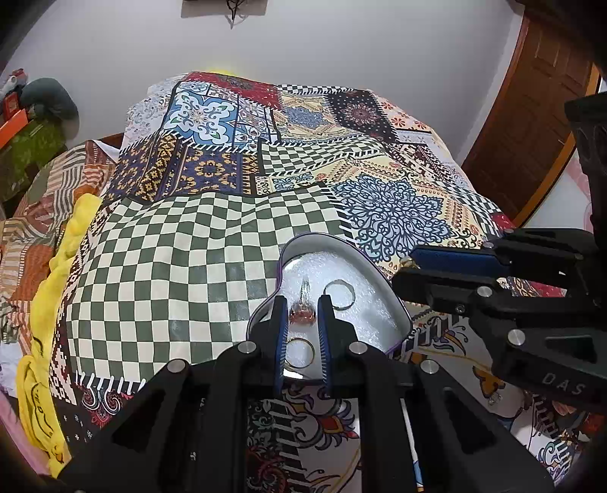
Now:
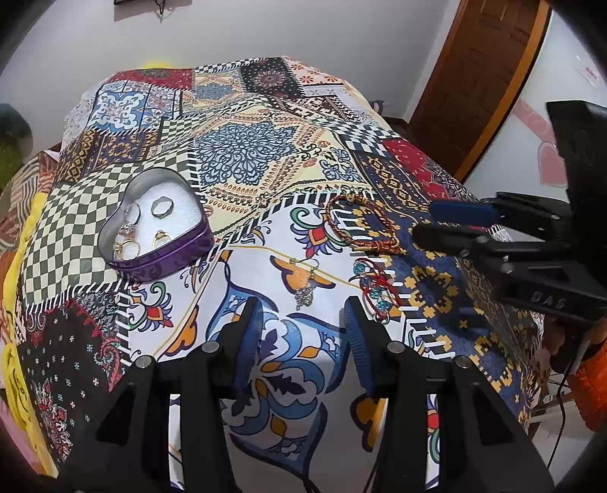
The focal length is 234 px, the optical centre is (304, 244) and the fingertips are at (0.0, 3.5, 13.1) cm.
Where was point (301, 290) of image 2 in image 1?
[490, 393]
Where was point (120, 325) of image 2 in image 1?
[284, 443]
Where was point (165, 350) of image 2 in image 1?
[356, 467]
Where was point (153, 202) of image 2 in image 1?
[325, 285]
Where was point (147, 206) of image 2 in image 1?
[317, 290]
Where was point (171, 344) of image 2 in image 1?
[359, 458]
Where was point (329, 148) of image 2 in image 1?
[480, 235]
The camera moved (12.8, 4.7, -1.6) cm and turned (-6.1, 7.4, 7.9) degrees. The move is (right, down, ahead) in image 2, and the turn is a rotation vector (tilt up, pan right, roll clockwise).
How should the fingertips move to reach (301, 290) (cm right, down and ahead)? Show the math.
In image 1: (490, 393)
Lens distortion: too large to triangulate
Depth by eye ≈ 13.8 cm
Right of the camera = (x − centre x) × depth / focal length = (301 − 304) × 13.8 / 234 = -0.2 cm
Down from the camera = (y − centre y) × depth / focal length = (290 − 244) × 13.8 / 234 = 2.7 cm
From the fingertips = (right, down, depth) − fingertips = (-0.2, 2.7, 13.8) − (0.0, 3.5, 13.1) = (-0.2, -0.8, 0.7) cm
Between the fingers? maybe
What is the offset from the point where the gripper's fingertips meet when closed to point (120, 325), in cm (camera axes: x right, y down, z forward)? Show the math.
In image 1: (284, 443)
Lens distortion: too large to triangulate
Depth by eye ≈ 12.6 cm
Right of the camera ≈ -13.7 cm
Down from the camera ≈ 6.1 cm
From the fingertips = (right, down, depth) − fingertips = (-13.7, 6.1, 12.6) − (0.0, 3.5, 13.1) = (-13.7, 2.6, -0.5) cm
Between the fingers? no
